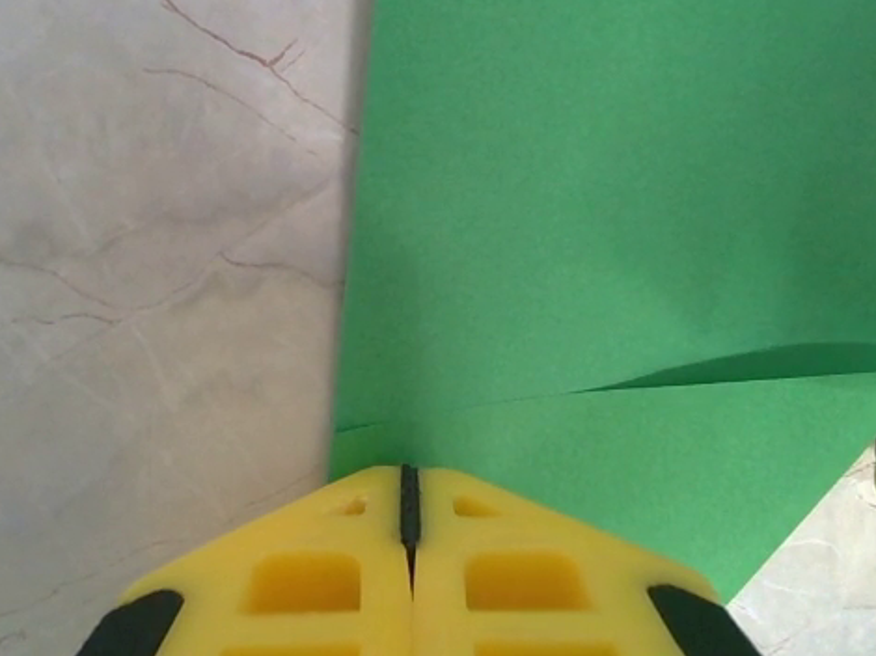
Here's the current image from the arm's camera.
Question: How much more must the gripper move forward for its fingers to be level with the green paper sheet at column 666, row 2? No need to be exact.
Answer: 33 millimetres.

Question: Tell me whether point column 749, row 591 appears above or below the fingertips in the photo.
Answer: Below.

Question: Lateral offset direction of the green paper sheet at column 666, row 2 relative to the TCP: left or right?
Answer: Right.

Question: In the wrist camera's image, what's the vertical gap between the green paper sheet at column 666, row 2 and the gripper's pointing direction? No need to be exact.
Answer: 57 millimetres up.

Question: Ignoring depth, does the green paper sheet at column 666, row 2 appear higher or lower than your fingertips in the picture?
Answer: Higher.

